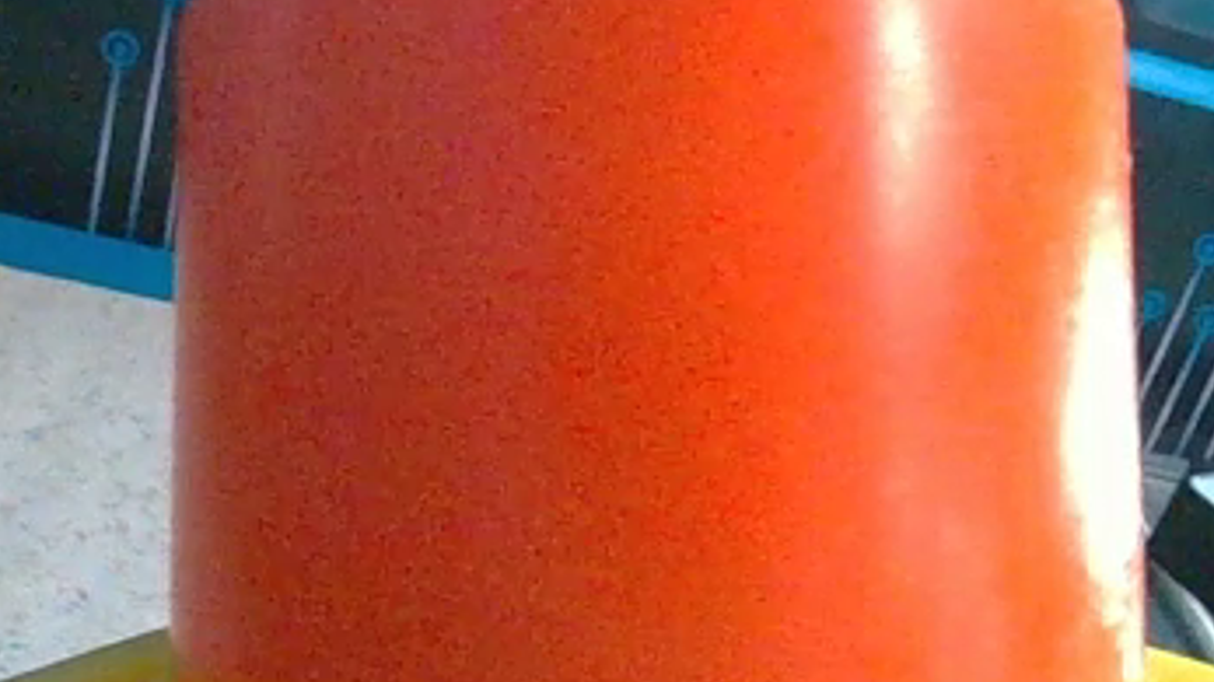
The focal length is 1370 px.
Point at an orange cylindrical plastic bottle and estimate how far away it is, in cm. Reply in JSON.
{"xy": [659, 463], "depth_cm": 5.2}
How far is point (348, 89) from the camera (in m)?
0.06
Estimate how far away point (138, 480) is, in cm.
49.9
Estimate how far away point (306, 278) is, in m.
0.06
